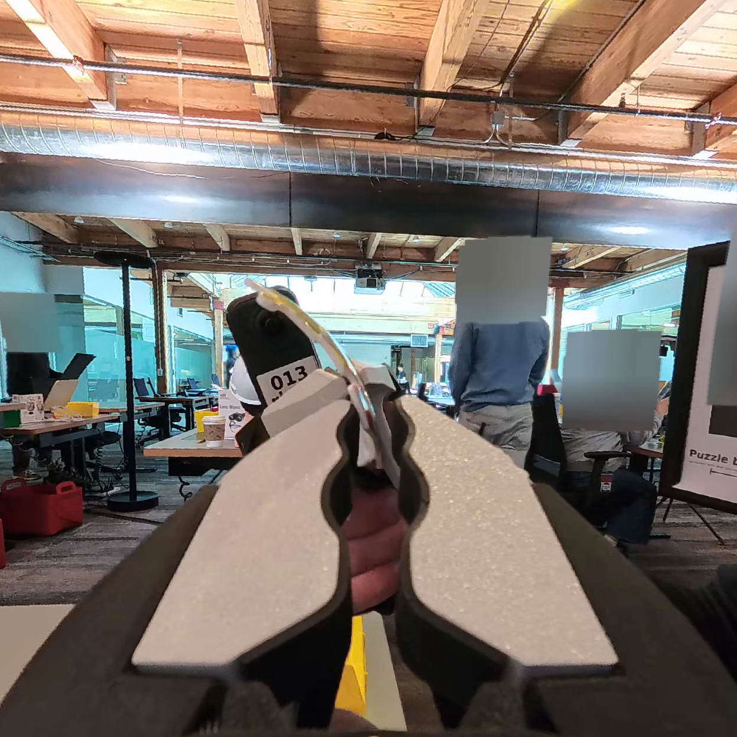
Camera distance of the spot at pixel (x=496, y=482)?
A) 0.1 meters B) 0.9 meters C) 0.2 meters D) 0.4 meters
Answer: A) 0.1 meters
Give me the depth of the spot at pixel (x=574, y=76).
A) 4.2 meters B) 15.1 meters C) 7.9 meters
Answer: A) 4.2 meters
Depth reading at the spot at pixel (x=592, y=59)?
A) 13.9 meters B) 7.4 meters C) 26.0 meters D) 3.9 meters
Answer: D) 3.9 meters
